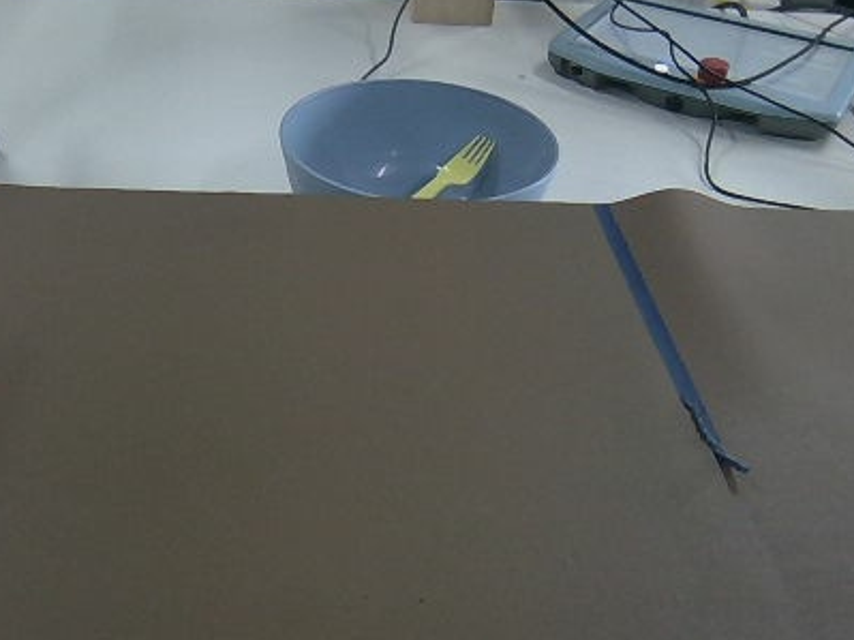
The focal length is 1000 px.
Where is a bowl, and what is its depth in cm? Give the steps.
Location: (358, 138)
Edges: (279, 134), (555, 143)
Apparent size = sqrt((555 - 279)^2 + (143 - 134)^2) = 276 px
Real size ≈ 19.4 cm
Depth = focal length * real size / apparent size = 1000 * 19.4 / 276 = 70.3 cm
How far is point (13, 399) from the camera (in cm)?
45.5
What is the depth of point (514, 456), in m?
0.445
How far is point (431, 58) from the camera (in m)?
1.045
